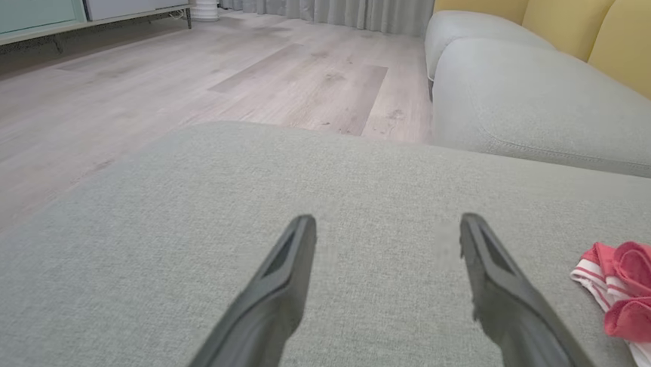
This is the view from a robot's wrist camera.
Pixel <167, 17> sits three hundred eight centimetres from the camera.
Measured point to point, pixel <90, 38> and pixel <538, 50> are two hundred forty-nine centimetres apart.
Of pixel <363, 37> and pixel <21, 103>, the one nearer the lens is pixel <21, 103>.
The z-distance from the camera to pixel <538, 50> is one hundred twenty-four centimetres.
The actual distance between pixel <21, 103> and pixel <363, 37> is close to two hundred forty centimetres.
